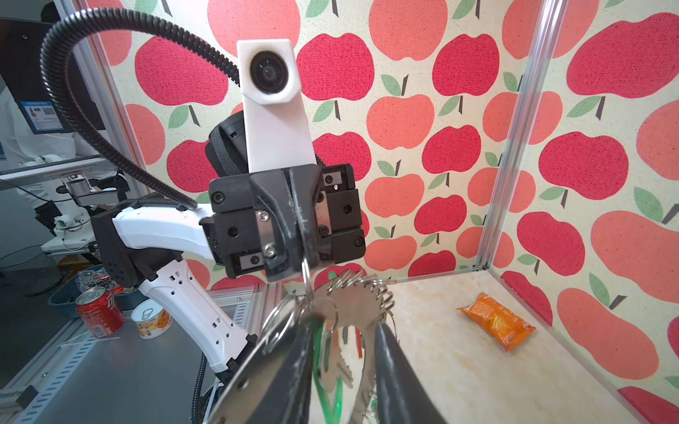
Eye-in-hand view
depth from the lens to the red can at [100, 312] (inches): 23.6
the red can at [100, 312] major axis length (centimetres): 12.5
